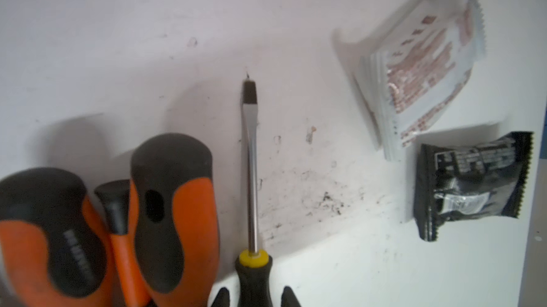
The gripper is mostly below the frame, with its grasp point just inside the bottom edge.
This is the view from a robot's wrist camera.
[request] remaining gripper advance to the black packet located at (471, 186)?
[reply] Around 0.040 meters to go.
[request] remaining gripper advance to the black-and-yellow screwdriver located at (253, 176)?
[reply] Around 0.022 meters to go.
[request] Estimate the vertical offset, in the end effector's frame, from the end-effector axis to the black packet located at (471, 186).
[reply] Move 0.034 meters up.
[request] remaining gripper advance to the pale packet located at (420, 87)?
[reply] Around 0.036 meters to go.
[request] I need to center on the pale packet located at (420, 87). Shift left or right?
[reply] From what I can see, right.
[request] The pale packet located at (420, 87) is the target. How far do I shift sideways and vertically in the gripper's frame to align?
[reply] Go 0.073 meters right and 0.081 meters up.
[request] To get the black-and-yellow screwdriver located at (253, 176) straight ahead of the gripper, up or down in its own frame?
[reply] It's up.
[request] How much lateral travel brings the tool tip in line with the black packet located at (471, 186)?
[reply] 0.121 meters right, approximately.
